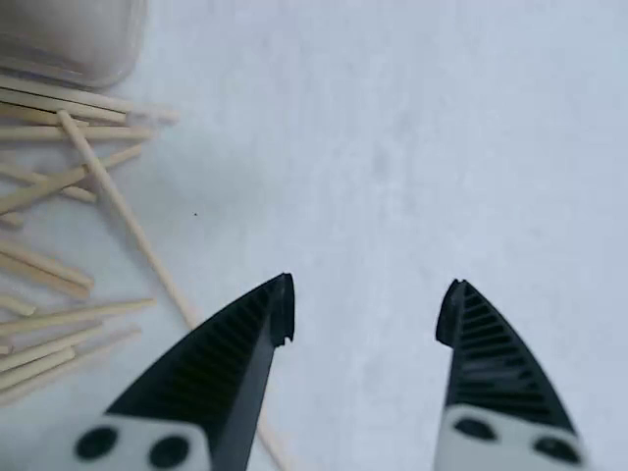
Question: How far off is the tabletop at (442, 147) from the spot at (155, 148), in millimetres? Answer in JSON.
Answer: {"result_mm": 144}

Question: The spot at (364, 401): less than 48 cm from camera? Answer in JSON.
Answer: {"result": true}

